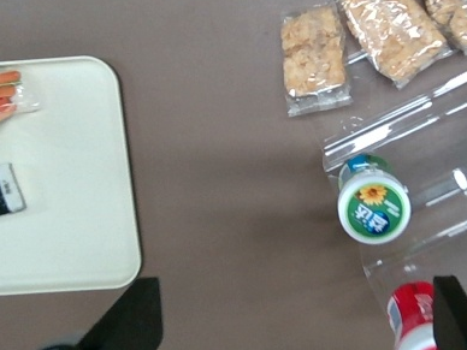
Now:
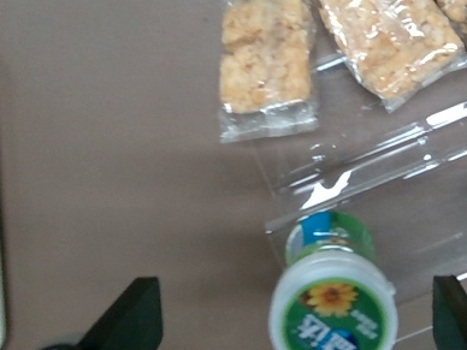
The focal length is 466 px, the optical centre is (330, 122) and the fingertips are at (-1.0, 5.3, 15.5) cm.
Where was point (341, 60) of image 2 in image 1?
[364, 56]
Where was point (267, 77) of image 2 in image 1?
[316, 71]
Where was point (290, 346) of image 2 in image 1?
[351, 224]
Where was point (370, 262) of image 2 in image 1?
[392, 176]
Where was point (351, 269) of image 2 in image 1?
[382, 178]
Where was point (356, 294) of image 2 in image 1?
[386, 191]
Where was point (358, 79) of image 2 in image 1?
[376, 68]
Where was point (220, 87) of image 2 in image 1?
[285, 79]
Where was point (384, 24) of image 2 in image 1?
[392, 30]
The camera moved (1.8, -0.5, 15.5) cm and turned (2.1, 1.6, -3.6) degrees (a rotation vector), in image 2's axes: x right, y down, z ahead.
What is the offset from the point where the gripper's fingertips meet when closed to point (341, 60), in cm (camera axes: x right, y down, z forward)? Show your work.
In image 1: (364, 56)
Lens distortion: small, but the parallax is too slight for a reliable depth
Depth by eye ≈ 33.6 cm
Right of the camera = (x - centre x) × depth / focal length = (341 - 330) × 33.6 / 466 = 0.8 cm
Down from the camera = (y - centre y) × depth / focal length = (60 - 122) × 33.6 / 466 = -4.5 cm
From the fingertips = (right, down, depth) - fingertips = (0.8, -4.5, 33.6) - (-1.0, 5.3, 15.5) = (1.8, -9.8, 18.1) cm
Would the fingertips close on that exact spot? no
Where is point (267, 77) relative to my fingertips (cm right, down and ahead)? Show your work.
In image 1: (316, 71)
Lens distortion: small
Corrected for the turn = (316, 71) rotated by (-2.1, -1.6, 3.6) degrees = (306, 87)
Parallax in x = 306 - 267 = 39 px
Pixels from centre = 306 - 330 = -24 px
Depth = (focal length × move right - pixels from centre × move ahead) / parallax = (466 × 1.8 - (-24) × 15.5) / 39 = (838.8 - (-372)) / 39 = 1210.8 / 39 = 31.0 cm
Right of the camera = (x - centre x) × depth / focal length = (267 - 330) × 31.0 / 466 = -4.2 cm
Down from the camera = (y - centre y) × depth / focal length = (77 - 122) × 31.0 / 466 = -3.0 cm
From the fingertips = (right, down, depth) - fingertips = (-4.2, -3.0, 31.0) - (-1.0, 5.3, 15.5) = (-3.2, -8.3, 15.5) cm
Would the fingertips close on that exact spot? no
